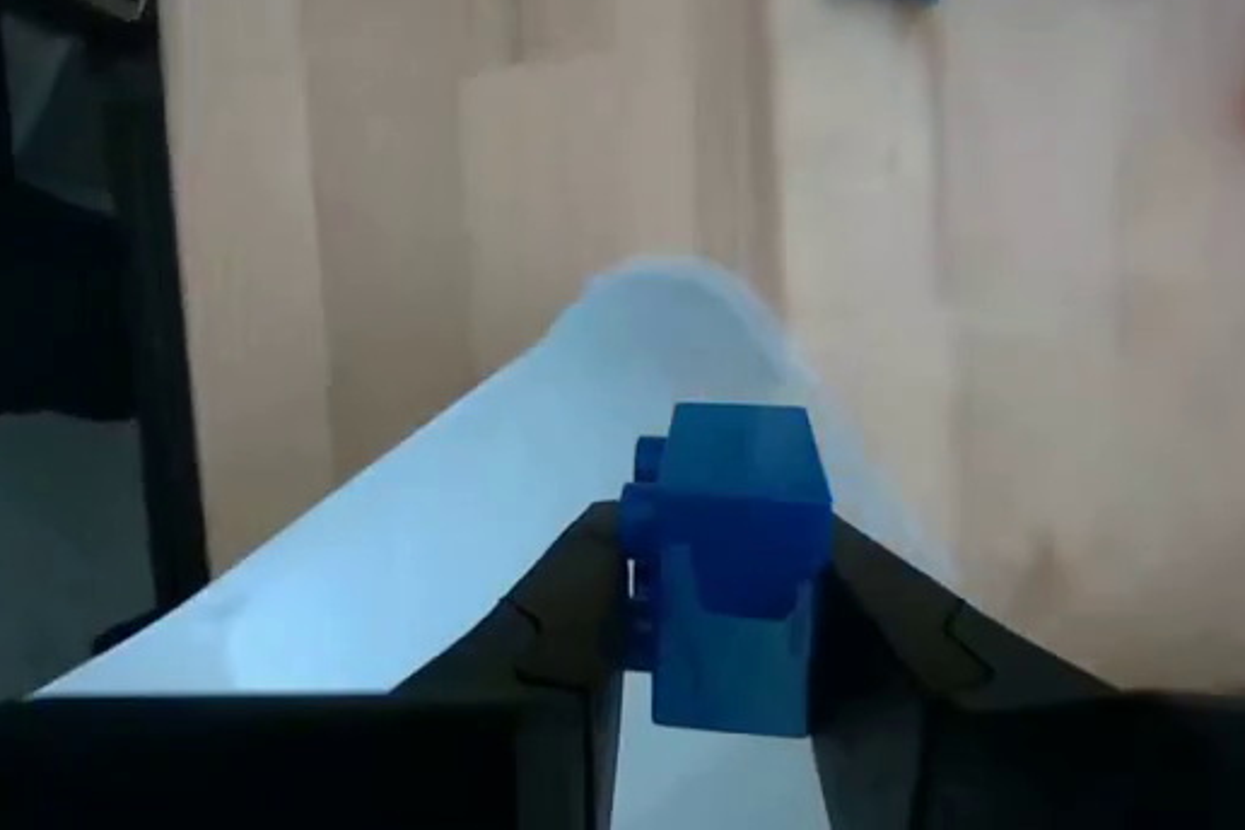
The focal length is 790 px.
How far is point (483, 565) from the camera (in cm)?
24.1
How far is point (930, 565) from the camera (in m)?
0.23
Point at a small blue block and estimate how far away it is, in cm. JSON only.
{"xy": [729, 553], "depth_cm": 8.2}
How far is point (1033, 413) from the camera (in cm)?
22.7
